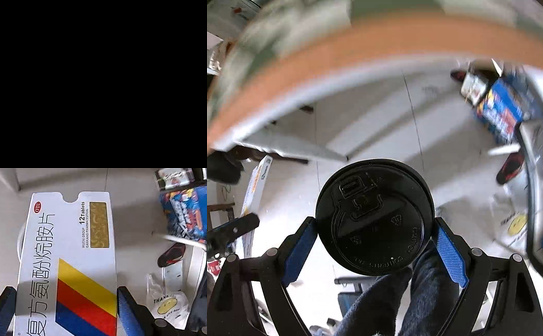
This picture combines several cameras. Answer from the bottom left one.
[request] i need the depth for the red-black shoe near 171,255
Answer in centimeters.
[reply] Approx. 95.6 centimeters
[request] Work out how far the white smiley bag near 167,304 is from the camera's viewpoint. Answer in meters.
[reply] Approx. 0.893 meters
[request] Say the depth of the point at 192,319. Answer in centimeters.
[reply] Approx. 55.8 centimeters
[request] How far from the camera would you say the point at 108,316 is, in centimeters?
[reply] Approx. 10.0 centimeters
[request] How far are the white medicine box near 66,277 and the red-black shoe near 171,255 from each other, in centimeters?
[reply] Approx. 95.5 centimeters
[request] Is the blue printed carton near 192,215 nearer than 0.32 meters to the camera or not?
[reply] Nope
